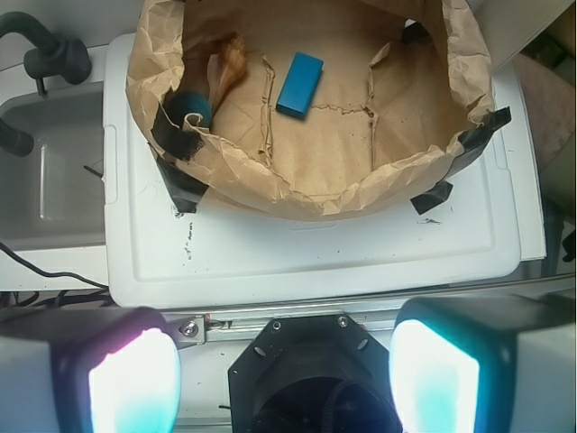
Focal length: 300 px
Prompt: The surface at column 438, row 222 — depth? Answer in centimeters. Round it. Just the number.
Response: 29

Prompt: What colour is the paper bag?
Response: Brown

Prompt: Not the pixel distance, the real one: how far is the grey sink near column 50, row 179 from the white plastic lid near column 306, row 249? Answer in centimeters. Round it. Just the number.
Response: 34

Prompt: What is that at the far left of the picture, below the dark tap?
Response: It's a grey sink basin.

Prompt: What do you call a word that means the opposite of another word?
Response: A word that means the opposite of another is called an antonym.

Prompt: In this image, which is closer: the white plastic lid near column 306, row 249 or the grey sink near column 50, row 179?
Response: white plastic lid

Prompt: Tell me the distance from the viewpoint to the spot near column 191, row 105. Answer in centimeters. Round it. Just the number.
Response: 27

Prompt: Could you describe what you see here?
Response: An open brown paper bag, with black tape on its outside, sits on a white plastic surface and holds a few things, including a blue block. There is a grey sink with a dark tap to the left. Parts of the gripper, with two brightly glowing pads, show along the bottom.

